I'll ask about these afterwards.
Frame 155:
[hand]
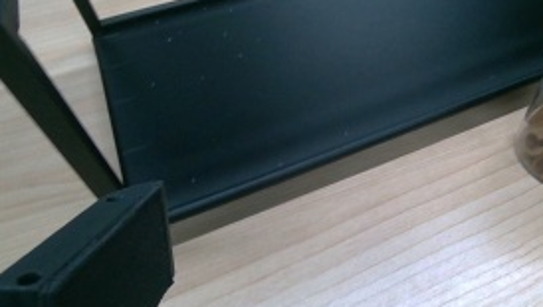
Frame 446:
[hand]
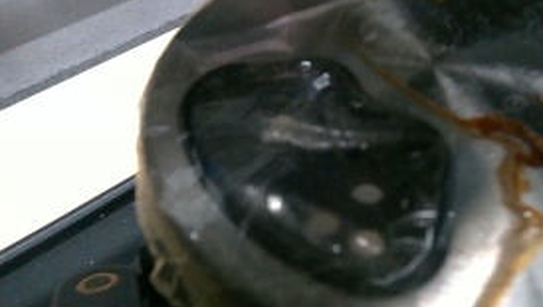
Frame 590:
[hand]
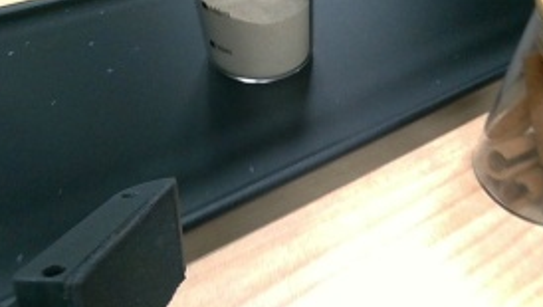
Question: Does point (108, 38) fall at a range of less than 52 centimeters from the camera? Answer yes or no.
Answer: Yes.

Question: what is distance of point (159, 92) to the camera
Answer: Roughly 22.7 centimeters.

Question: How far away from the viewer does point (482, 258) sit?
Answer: Roughly 16.8 centimeters.

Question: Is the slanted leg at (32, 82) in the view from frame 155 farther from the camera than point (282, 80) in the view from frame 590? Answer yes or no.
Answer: No.

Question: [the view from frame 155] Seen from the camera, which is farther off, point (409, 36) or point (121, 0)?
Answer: Point (121, 0).

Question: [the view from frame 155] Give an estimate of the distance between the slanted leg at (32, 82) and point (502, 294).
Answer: Roughly 21.5 centimeters.

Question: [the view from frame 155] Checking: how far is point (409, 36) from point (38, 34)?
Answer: Roughly 29.3 centimeters.

